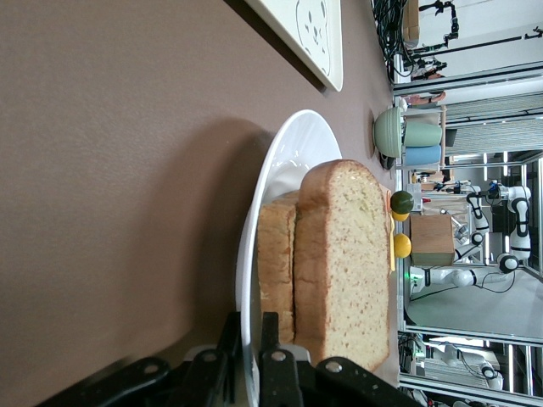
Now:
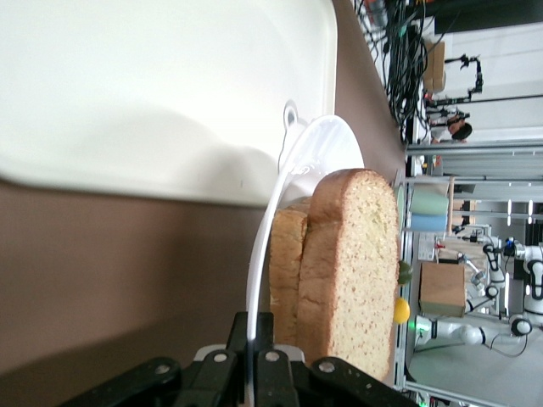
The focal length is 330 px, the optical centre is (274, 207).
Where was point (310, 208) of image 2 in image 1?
moved
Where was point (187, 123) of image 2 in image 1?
out of view
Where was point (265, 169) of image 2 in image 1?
[286, 14]
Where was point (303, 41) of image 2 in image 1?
out of view
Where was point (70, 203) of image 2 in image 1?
out of view
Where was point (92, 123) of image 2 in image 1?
out of view
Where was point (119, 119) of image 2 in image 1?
out of view
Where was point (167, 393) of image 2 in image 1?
on the gripper
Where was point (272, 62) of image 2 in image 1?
out of view
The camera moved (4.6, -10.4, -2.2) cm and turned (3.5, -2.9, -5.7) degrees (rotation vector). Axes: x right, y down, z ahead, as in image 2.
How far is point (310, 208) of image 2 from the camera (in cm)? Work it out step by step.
Same point in image 1: it moved, so can't triangulate
Estimated depth ≈ 17.4 cm
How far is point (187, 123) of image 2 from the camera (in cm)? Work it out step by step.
Same point in image 1: out of view, so can't triangulate
Estimated depth ≈ 20.4 cm
